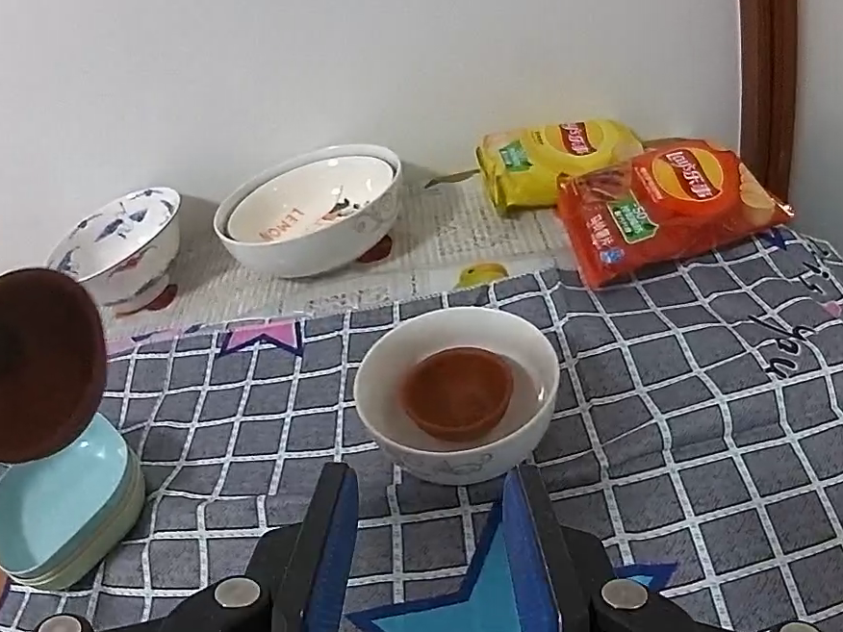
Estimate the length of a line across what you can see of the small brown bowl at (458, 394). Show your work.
Actual size ≈ 7.2 cm
Opposite edges: (417, 425), (502, 358)
Apparent size = √((502 - 417)² + (425 - 358)²) = 108 px
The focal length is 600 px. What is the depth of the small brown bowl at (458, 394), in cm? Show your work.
Distance from the camera = focal length × actual size / apparent size = 600 × 7.2 / 108 = 40.0 cm
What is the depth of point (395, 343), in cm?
39.1
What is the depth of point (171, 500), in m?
0.374
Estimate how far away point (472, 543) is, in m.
0.329
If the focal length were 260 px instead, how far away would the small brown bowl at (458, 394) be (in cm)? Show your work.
Distance from the camera = focal length × actual size / apparent size = 260 × 7.2 / 108 = 17.3 cm
